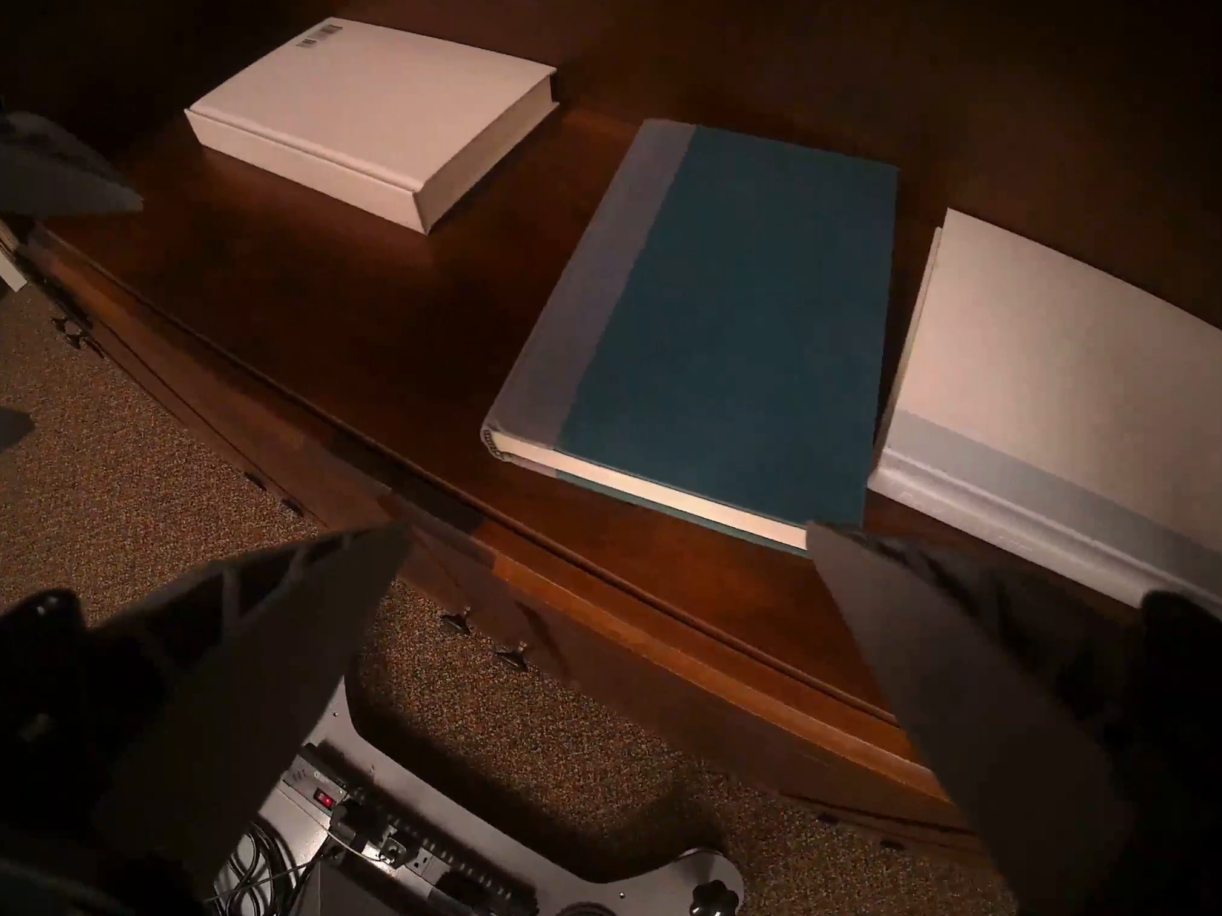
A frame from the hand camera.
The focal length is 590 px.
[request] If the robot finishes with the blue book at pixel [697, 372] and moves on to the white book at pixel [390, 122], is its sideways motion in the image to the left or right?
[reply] Left.
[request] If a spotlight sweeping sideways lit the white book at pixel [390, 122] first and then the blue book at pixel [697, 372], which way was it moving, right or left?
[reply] Right.
